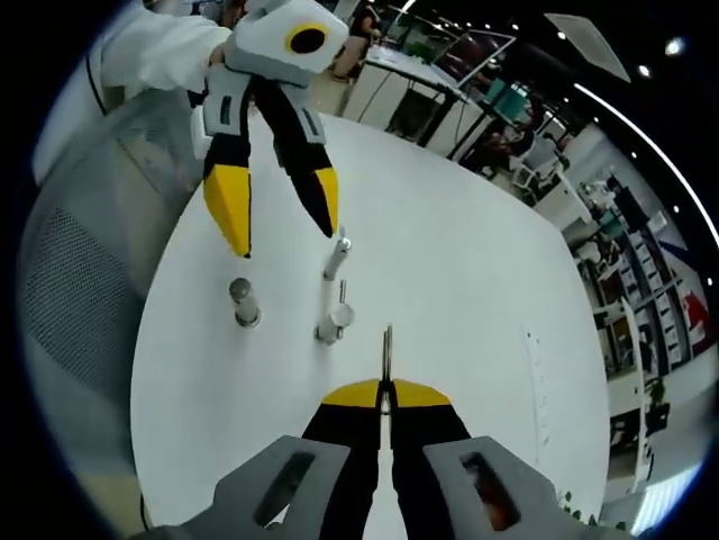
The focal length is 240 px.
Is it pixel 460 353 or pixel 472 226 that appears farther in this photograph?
pixel 472 226

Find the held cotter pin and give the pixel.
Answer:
(389,354)

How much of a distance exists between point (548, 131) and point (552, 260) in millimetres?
4839

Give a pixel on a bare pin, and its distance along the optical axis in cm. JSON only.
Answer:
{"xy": [243, 303], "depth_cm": 16.5}

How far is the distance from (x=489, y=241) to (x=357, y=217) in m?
0.294

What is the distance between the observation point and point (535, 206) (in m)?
2.822

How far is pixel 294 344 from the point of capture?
0.726ft

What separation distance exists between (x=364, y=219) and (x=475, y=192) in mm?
369

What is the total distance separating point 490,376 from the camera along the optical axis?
0.297 metres

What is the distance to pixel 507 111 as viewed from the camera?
48.98 inches

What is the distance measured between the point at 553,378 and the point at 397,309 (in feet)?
1.275

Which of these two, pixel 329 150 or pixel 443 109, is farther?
pixel 443 109

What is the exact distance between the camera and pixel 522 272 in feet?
1.531

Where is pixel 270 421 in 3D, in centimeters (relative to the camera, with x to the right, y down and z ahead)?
(-9.6, 13.4, 17.4)

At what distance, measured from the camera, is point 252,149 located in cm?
32.6

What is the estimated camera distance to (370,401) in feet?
0.283

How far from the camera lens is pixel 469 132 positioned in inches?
59.68

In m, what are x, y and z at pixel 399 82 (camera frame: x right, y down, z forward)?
(0.203, -1.551, 1.456)

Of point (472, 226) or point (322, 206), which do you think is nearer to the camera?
point (322, 206)
